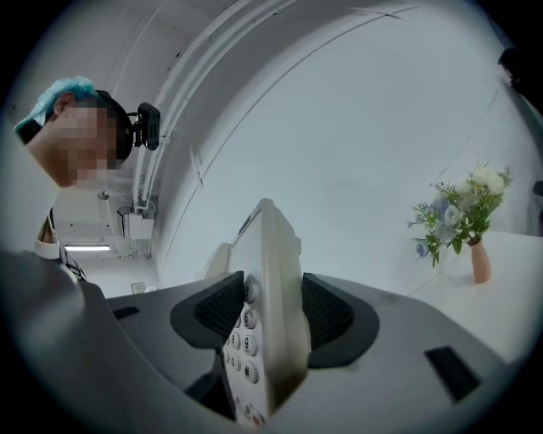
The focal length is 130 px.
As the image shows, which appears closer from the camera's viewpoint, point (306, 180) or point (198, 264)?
point (306, 180)

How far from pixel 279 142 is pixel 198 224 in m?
1.02

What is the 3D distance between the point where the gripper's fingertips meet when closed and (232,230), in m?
0.78

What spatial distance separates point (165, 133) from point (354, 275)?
6.626 ft

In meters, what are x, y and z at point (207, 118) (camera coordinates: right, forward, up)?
(-0.766, 1.202, 1.130)

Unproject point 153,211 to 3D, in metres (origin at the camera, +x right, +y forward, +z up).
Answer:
(-2.945, 2.511, 0.070)

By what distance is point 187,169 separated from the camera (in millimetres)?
1395

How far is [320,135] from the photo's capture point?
1.700 ft

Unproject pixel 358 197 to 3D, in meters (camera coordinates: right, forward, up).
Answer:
(0.328, 0.437, 0.066)

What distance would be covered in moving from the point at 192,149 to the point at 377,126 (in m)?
1.78

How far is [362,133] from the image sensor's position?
414 millimetres

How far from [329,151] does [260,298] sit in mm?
592

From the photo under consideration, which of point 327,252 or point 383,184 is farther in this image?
point 327,252

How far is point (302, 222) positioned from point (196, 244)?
44.24 inches

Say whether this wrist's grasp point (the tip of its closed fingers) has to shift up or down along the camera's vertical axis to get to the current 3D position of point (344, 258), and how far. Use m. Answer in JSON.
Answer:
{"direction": "down", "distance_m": 0.123}

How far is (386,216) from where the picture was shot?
37.7cm

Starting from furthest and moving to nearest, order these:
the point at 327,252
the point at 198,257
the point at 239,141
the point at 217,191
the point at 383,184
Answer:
the point at 198,257 → the point at 217,191 → the point at 239,141 → the point at 327,252 → the point at 383,184

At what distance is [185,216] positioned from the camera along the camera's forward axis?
1.36 metres

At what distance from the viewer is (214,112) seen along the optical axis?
1.14 metres

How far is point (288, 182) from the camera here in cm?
60.8

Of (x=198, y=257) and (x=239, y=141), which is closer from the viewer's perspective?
(x=239, y=141)

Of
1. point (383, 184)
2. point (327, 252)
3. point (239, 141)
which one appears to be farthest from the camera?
point (239, 141)

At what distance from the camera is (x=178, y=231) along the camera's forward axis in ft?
4.95

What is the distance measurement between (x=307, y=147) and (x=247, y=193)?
0.43 metres

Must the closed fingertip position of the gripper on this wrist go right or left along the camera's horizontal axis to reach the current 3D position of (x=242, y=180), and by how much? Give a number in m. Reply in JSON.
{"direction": "left", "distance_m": 0.188}

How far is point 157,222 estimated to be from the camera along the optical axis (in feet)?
8.01

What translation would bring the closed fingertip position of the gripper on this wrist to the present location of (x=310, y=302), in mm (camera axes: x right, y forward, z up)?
(33, -28, -9)
